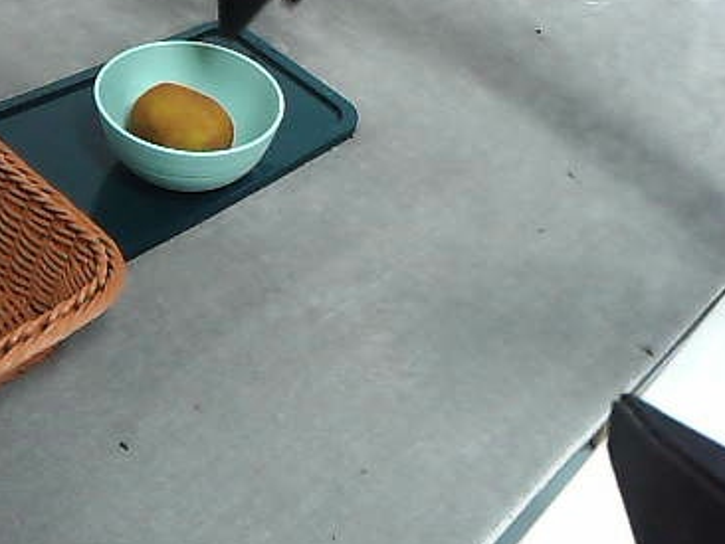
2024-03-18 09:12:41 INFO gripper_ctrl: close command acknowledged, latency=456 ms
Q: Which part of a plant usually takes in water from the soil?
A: The roots usually take in water from the soil.
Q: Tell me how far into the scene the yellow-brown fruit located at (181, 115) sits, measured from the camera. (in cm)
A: Approx. 55.8 cm.
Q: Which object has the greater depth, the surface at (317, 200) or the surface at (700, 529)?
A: The surface at (317, 200).
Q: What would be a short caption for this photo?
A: Bowl and basket on a grey surface
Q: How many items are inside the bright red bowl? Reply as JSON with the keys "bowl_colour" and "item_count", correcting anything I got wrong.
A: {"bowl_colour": "mint green, not bright red", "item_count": 1}
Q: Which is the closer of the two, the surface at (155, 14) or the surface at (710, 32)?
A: The surface at (155, 14).
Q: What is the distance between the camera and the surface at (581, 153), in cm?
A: Approx. 70.1 cm.
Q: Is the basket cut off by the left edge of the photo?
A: Yes, it is.
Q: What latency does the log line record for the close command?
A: The log line records a latency of 456 ms.
